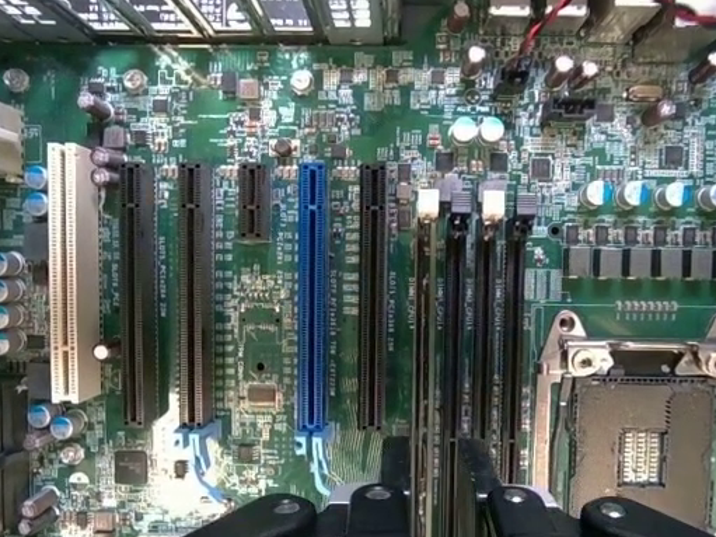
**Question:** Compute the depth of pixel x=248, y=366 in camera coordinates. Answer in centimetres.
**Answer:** ~20.0 cm

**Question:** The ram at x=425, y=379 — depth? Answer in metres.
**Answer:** ~0.193 m

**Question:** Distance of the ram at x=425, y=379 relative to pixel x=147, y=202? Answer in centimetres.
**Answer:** ~11.5 cm

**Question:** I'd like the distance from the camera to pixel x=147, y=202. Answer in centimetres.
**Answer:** ~19.7 cm

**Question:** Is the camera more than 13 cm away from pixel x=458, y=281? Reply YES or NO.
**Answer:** YES

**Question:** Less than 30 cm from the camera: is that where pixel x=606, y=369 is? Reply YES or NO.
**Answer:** YES

